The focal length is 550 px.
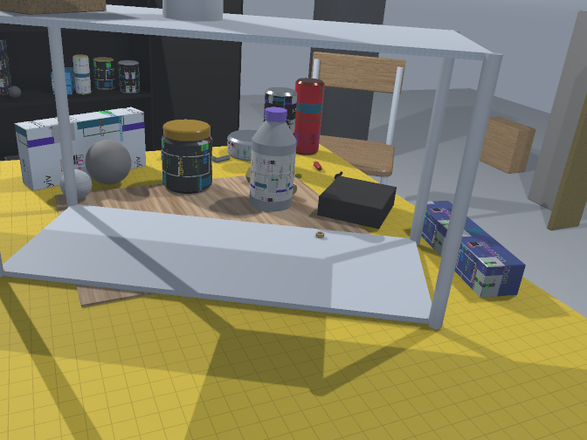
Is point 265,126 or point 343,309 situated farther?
point 265,126

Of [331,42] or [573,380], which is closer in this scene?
[331,42]

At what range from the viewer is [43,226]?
69.5 centimetres

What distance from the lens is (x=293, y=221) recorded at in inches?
29.87

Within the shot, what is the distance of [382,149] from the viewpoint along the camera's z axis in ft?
8.397

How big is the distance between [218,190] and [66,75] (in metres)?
1.389

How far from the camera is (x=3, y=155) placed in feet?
6.691

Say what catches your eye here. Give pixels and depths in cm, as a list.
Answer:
- bottle [272,163]: 75.3 cm
- ball [107,161]: 79.0 cm
- can [308,114]: 99.9 cm
- box [356,202]: 75.8 cm

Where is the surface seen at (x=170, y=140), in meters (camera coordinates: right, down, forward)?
(-0.176, -0.115, 0.789)

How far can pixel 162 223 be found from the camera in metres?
0.710

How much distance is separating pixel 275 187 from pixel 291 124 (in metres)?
0.185

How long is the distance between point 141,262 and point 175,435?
0.250m

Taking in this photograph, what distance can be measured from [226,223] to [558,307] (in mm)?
404

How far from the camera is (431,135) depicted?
0.659m

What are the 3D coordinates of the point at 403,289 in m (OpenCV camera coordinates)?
(0.119, 0.075, 0.605)

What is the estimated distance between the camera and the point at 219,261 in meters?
0.630

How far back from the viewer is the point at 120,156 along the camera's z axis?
801 mm

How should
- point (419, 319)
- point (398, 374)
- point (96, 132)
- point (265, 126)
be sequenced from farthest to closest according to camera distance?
1. point (96, 132)
2. point (265, 126)
3. point (419, 319)
4. point (398, 374)
